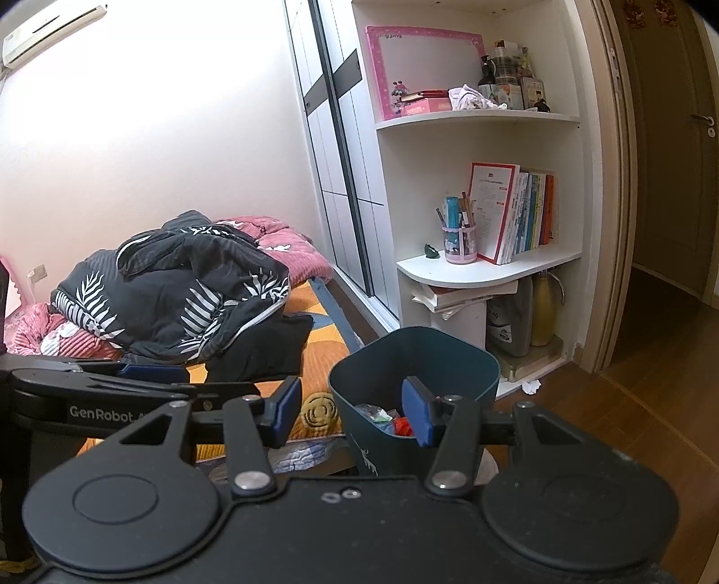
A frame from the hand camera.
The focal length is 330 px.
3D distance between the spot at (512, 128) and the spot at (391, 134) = 431 millimeters
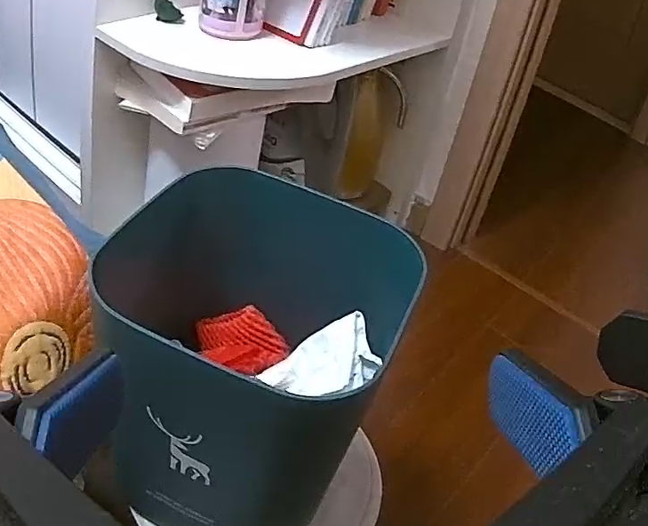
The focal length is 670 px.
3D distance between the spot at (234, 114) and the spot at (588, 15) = 1474 millimeters
